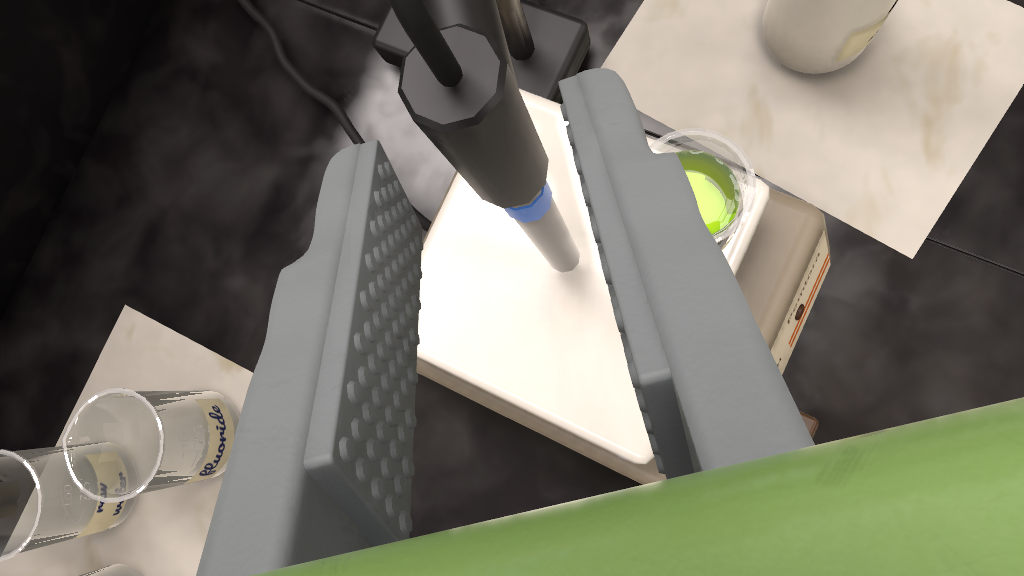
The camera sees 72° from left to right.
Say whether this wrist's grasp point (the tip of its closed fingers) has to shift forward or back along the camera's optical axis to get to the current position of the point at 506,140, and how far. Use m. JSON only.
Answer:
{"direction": "back", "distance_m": 0.021}

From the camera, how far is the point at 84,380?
1.406 ft

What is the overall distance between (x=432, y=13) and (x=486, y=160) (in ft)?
0.102

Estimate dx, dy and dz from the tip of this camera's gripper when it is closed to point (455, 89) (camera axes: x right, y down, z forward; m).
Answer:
(-0.003, 0.002, -0.034)

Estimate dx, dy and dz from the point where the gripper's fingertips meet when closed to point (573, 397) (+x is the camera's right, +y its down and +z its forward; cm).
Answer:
(2.9, 7.4, 12.7)

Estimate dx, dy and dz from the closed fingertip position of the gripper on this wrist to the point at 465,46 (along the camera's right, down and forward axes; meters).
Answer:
(-0.001, -0.005, -0.033)

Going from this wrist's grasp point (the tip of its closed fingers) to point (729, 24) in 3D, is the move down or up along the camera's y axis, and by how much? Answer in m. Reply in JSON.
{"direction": "up", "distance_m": 0.111}

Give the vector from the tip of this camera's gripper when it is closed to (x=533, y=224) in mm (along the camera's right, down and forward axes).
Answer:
(12, 16, 43)

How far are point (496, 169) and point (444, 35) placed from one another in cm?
2.7

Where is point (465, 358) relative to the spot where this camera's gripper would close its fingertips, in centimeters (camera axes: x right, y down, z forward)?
(-1.3, 6.1, 13.7)

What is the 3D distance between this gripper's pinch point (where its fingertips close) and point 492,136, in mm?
28

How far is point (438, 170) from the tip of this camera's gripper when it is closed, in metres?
0.267

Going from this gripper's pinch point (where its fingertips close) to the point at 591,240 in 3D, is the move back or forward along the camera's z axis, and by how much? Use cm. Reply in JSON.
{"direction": "forward", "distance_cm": 13.4}

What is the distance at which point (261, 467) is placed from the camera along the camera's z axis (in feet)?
0.252

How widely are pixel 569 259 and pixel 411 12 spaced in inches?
6.35

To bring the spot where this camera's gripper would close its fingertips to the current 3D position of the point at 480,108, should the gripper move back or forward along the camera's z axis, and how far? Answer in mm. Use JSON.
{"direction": "back", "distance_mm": 35}

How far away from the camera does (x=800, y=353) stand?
1.166 ft

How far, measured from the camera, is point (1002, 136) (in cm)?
35.2

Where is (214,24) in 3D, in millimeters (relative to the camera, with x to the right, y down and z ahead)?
(-188, -167, 446)

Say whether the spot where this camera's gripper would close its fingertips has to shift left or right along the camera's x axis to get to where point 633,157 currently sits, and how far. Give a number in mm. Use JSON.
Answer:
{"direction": "right", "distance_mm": 23}
